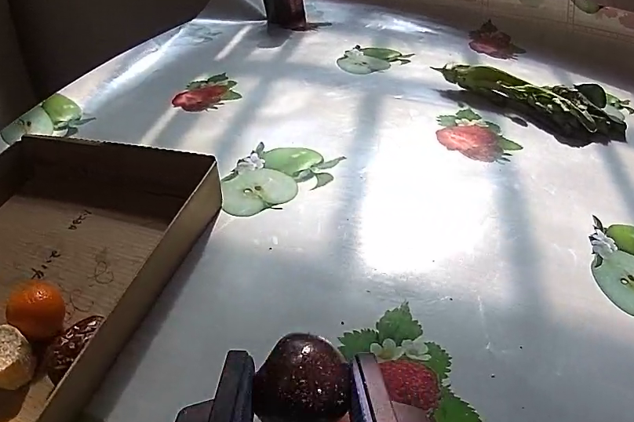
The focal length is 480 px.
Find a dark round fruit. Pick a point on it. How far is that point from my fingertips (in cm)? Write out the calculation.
Where the fingertips would meet: pixel (299, 372), depth ≈ 12.9 cm
Dark round fruit: pixel (300, 393), depth ≈ 10.6 cm
Ahead = object depth − fingertip depth = 10.6 − 12.9 = -2.3 cm
Right of the fingertips ≈ 0.0 cm
Down from the fingertips ≈ -0.2 cm
Distance = √(ahead² + right² + down²) = √((-2.3)² + 0.0² + (-0.2)²) = 2.3 cm
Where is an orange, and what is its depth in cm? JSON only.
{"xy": [34, 305], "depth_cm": 22.7}
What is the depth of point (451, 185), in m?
0.331
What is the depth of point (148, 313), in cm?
26.1
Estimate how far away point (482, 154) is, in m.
0.360
